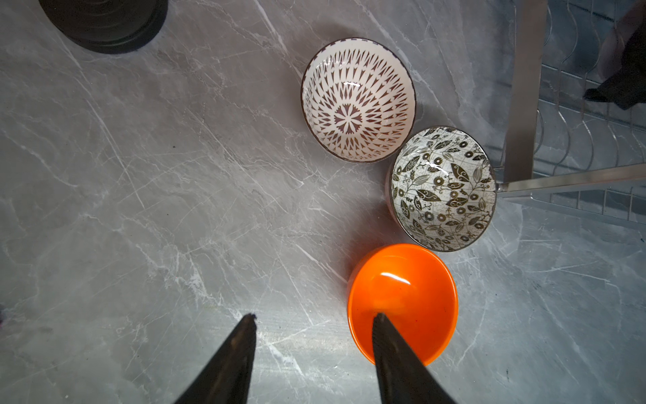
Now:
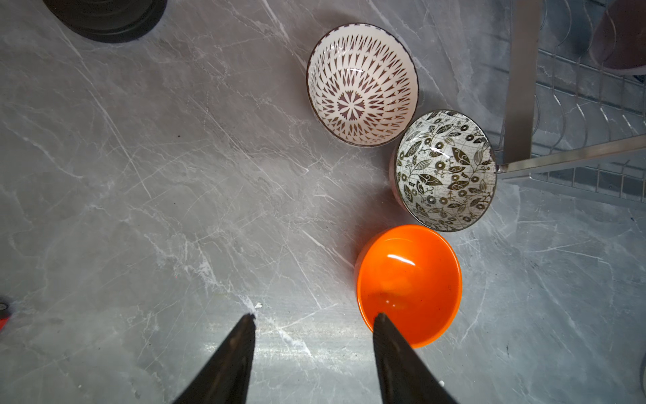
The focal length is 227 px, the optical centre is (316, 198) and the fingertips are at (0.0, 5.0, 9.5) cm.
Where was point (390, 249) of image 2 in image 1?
[385, 266]
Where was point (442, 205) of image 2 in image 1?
[440, 222]
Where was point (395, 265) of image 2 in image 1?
[389, 283]
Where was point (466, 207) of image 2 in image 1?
[465, 226]
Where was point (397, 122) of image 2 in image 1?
[393, 138]
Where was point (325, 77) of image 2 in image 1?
[322, 91]
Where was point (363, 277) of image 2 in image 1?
[355, 295]
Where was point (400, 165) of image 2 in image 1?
[398, 180]
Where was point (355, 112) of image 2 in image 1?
[352, 126]
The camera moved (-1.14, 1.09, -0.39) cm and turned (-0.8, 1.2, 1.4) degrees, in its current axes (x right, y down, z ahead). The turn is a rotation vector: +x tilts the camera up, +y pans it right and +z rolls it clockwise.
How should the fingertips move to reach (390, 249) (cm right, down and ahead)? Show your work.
In image 1: (385, 266)
Lens distortion: small, but non-square pixels can throw off triangulation
Depth ≈ 24.7 cm
Right of the camera ≈ 8.2 cm
Down from the camera ≈ 5.2 cm
From the fingertips = (right, down, depth) - fingertips = (8.2, 5.2, 24.7) - (0.0, 5.0, 9.5) = (8.2, 0.2, 15.2) cm
Between the fingers? no
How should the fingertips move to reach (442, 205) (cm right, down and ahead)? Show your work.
In image 1: (440, 222)
Lens distortion: small, but non-square pixels can throw off triangulation
Depth ≈ 26.8 cm
Right of the camera = (x - centre x) × depth / focal length = (442 - 316) × 26.8 / 227 = 14.9 cm
Down from the camera = (y - centre y) × depth / focal length = (205 - 198) × 26.8 / 227 = 0.8 cm
From the fingertips = (right, down, depth) - fingertips = (14.9, 0.8, 26.8) - (0.0, 5.0, 9.5) = (14.9, -4.2, 17.3) cm
Between the fingers? no
